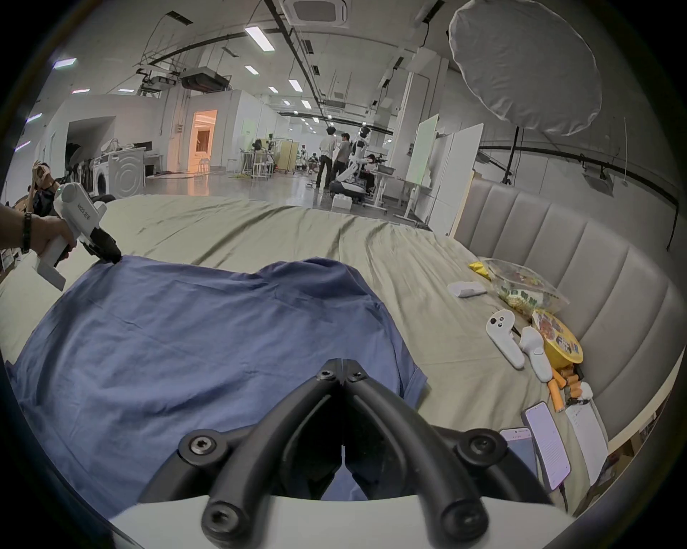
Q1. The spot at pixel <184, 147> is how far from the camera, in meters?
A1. Its depth is about 4.532 meters.

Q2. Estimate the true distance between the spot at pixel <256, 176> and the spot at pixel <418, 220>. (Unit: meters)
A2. About 4.267 meters, straight-line.

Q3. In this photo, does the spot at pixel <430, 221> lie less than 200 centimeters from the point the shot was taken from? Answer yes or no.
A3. no

